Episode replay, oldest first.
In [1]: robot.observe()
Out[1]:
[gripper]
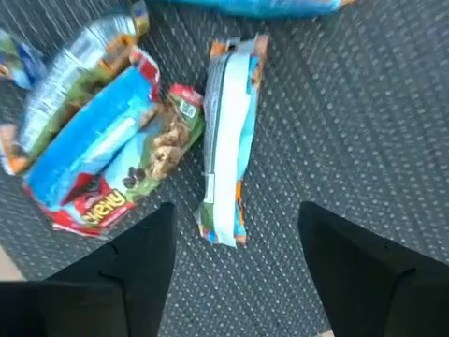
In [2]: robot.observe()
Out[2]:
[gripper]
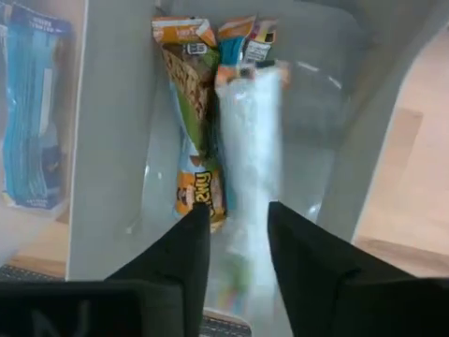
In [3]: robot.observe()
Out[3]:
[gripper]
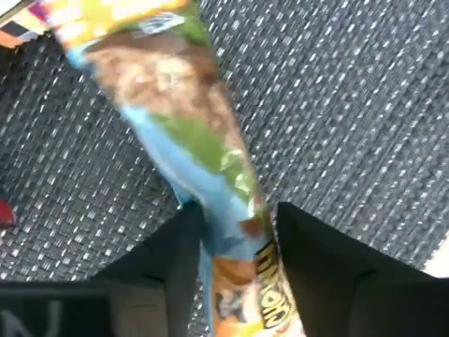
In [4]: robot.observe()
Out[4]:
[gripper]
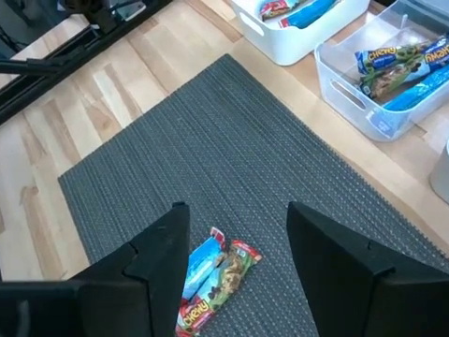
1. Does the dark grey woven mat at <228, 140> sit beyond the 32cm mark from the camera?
yes
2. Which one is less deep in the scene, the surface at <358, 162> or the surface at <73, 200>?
the surface at <358, 162>
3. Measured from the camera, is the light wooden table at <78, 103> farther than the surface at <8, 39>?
no
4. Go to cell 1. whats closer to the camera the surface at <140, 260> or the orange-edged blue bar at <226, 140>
the surface at <140, 260>
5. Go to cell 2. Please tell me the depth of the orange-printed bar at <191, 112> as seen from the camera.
17.8cm
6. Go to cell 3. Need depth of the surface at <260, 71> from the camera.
10.8cm
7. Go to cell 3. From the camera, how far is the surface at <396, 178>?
12.5cm
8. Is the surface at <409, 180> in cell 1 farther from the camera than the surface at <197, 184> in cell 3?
yes
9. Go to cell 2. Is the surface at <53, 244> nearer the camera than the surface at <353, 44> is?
no
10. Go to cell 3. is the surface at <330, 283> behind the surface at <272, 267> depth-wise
no
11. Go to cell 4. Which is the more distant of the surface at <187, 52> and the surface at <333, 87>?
the surface at <187, 52>
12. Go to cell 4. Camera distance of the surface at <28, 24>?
231.1cm
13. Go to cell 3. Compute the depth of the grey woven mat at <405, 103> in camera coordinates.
11.9cm
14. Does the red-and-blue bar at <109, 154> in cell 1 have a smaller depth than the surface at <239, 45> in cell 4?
yes
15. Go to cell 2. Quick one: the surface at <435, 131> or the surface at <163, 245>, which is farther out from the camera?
the surface at <435, 131>
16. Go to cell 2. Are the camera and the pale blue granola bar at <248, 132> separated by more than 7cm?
yes
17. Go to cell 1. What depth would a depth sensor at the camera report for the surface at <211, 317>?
23.8cm
